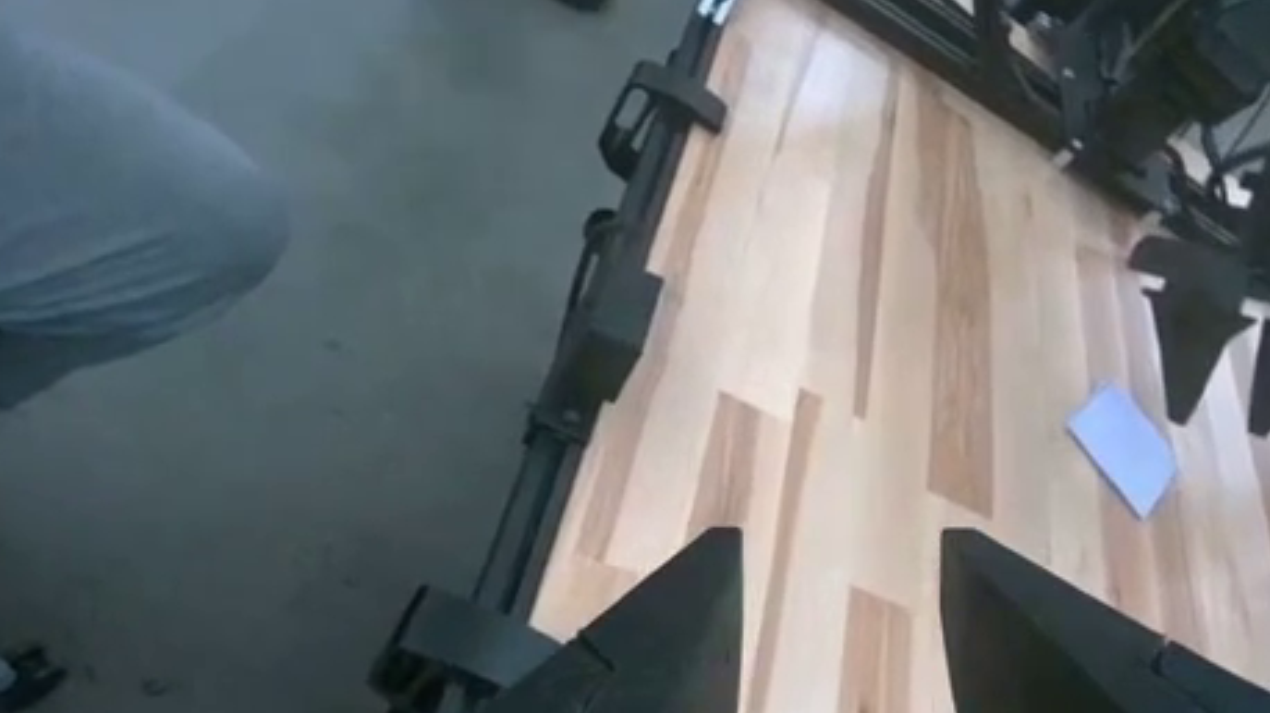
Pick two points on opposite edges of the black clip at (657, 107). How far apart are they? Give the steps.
Physical size ≈ 7.6 cm
Edge pixels: (599, 139), (702, 84)
Size in the image = √((702 − 599)² + (139 − 84)²) = 117 px
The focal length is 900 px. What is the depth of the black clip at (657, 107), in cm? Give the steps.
Depth = focal length × physical size / size in the image = 900 × 7.6 / 117 = 58.5 cm
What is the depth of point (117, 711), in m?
0.96
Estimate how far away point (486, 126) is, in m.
1.64
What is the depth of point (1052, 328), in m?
0.64
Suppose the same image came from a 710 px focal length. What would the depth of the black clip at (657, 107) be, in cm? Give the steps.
Depth = focal length × physical size / size in the image = 710 × 7.6 / 117 = 46.1 cm
